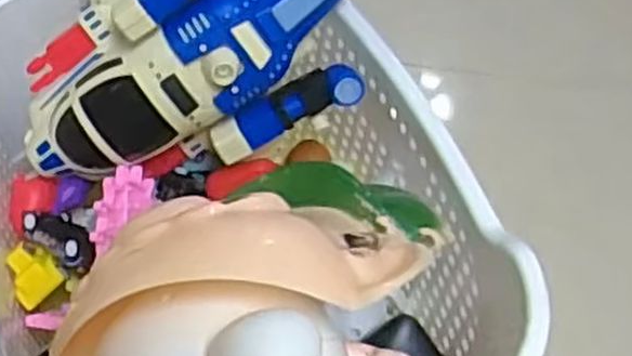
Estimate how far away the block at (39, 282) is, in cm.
48.8
